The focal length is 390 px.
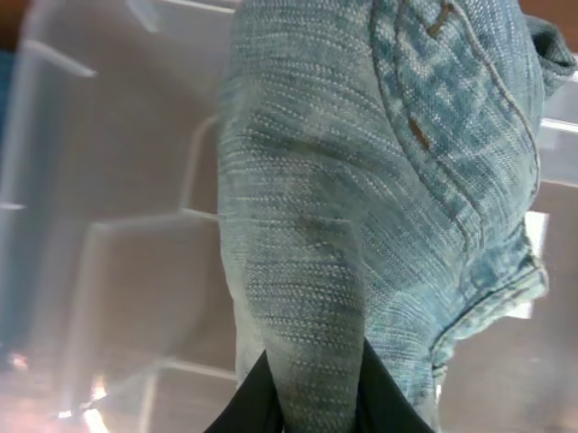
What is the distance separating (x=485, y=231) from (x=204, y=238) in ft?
0.637

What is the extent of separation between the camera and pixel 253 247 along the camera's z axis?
8.3cm

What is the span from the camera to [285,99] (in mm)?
99

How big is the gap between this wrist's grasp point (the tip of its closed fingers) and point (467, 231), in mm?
71

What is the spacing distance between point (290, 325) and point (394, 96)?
0.076 m

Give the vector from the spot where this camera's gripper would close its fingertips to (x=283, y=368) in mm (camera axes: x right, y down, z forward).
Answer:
(-9, -6, -23)

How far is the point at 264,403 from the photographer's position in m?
0.063

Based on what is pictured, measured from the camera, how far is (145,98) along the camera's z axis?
11.08 inches

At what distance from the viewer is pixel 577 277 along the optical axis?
25.1 cm

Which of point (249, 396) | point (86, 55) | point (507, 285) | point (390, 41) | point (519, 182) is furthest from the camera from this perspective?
point (86, 55)

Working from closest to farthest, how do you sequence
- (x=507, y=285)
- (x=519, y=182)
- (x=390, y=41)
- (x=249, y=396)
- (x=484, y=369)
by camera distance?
(x=249, y=396) < (x=390, y=41) < (x=519, y=182) < (x=507, y=285) < (x=484, y=369)

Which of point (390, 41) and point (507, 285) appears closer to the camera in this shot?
point (390, 41)

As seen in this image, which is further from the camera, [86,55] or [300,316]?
[86,55]

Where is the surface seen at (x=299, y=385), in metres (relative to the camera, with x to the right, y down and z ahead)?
(0.002, 0.030, 0.069)

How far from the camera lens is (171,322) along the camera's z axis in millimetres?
282

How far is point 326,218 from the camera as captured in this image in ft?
0.285

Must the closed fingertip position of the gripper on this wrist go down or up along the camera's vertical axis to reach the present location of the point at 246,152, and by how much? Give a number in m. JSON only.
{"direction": "up", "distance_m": 0.049}

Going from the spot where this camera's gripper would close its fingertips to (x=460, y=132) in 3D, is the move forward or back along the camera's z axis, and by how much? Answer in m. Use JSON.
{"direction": "forward", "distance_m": 0.030}

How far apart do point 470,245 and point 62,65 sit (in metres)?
0.295

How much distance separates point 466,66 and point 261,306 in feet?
0.339

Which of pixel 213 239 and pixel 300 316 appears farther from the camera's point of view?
pixel 213 239

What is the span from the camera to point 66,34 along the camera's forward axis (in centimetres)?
28.7

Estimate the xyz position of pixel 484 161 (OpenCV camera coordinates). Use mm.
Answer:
(67, -19, 128)

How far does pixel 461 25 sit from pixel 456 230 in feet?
0.219

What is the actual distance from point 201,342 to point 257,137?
8.68 inches

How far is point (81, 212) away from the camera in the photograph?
11.25 inches

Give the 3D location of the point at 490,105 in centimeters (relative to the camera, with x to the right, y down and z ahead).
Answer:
(6.9, -3.8, 12.7)
